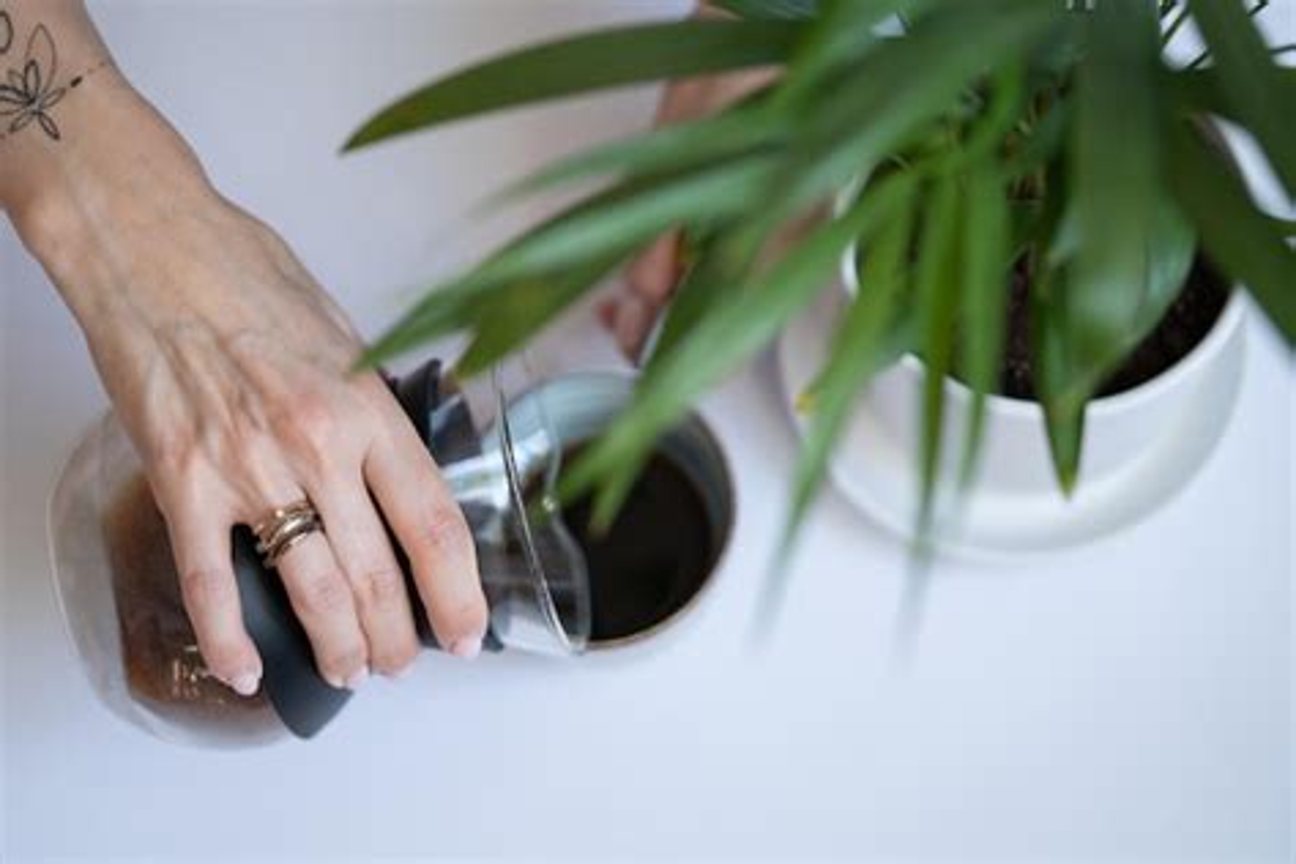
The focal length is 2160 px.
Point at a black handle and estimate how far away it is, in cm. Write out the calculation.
Position in the image: (272, 594)
Opposite edges: (269, 698), (444, 381)
Size in the image = sqrt((444 - 269)^2 + (698 - 381)^2) = 362 px
Physical size ≈ 11.5 cm
Distance = focal length * physical size / size in the image = 2160 * 11.5 / 362 = 68.6 cm
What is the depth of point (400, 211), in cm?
83.2
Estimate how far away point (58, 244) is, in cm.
71.4
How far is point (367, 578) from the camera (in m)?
0.67
